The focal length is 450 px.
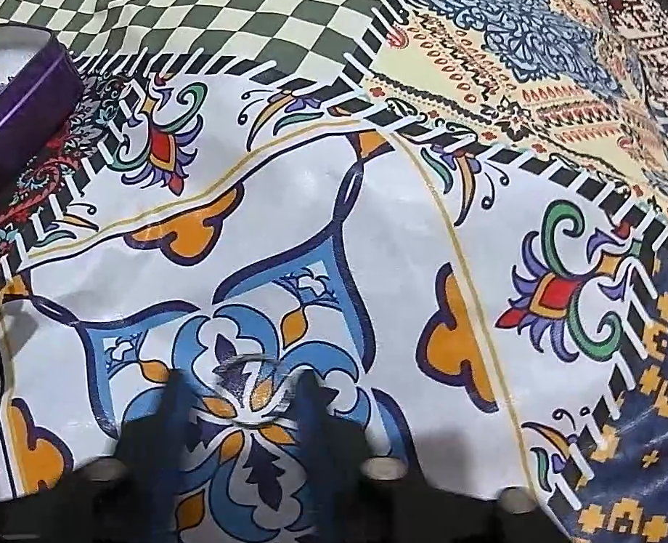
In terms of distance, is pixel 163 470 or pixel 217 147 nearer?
pixel 163 470

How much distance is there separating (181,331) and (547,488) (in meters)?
0.121

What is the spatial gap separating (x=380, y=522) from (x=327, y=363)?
56mm

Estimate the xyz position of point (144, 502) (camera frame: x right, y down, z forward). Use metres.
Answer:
(-0.032, 0.042, 0.067)

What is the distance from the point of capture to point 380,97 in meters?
0.140

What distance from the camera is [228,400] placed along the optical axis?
11.8cm

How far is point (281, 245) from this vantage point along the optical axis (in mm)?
127

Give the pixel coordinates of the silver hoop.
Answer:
(250, 376)

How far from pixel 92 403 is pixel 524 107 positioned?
178 mm

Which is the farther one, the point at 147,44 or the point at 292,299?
the point at 147,44

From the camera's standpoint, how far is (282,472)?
11.2 cm

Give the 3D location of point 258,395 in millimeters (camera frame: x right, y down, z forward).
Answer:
(-20, 34, 120)

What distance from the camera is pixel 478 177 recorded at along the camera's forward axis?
0.124 meters

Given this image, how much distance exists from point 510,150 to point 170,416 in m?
0.123

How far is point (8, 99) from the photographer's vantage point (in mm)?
127

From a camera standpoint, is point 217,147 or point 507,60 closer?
point 217,147

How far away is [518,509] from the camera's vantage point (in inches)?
2.81

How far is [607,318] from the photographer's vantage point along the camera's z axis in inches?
4.69
